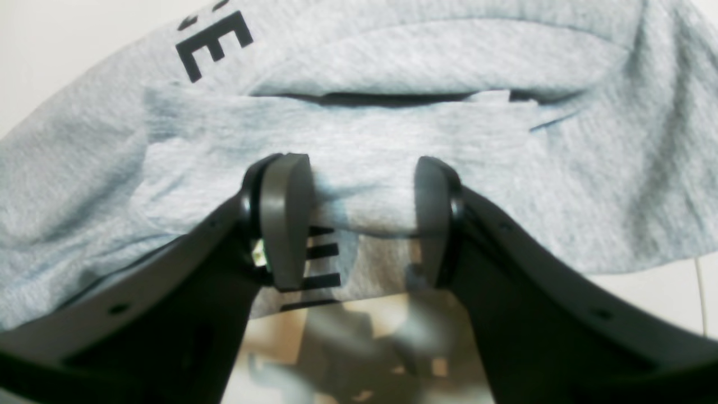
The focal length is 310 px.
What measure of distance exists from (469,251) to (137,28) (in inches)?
8.61

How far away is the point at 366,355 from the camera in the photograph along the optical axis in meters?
0.145

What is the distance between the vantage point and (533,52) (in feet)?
0.358

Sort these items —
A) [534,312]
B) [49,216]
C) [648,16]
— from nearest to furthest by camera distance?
[534,312] → [648,16] → [49,216]

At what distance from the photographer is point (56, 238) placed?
0.159m

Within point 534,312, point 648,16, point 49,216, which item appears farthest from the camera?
point 49,216

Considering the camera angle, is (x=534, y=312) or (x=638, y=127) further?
(x=638, y=127)

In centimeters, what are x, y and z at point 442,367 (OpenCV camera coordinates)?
(3.7, 7.4, 13.7)

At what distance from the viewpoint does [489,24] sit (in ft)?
0.355

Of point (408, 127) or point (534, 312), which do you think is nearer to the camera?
point (534, 312)

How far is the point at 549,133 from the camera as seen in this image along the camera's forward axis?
0.412ft

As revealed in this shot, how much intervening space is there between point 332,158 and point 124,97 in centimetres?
10.9

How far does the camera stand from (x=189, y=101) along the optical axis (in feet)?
0.463

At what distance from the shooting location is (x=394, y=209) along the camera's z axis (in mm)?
130

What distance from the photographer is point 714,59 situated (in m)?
0.100

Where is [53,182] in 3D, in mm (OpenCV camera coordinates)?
(-161, -11, 159)

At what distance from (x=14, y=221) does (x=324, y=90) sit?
181 mm

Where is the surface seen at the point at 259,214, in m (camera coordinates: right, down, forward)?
(-0.029, 0.003, 0.087)

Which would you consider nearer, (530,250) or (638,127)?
(530,250)

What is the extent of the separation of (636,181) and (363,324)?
0.126 meters

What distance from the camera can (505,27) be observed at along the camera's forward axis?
108 mm

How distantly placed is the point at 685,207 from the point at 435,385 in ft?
0.389
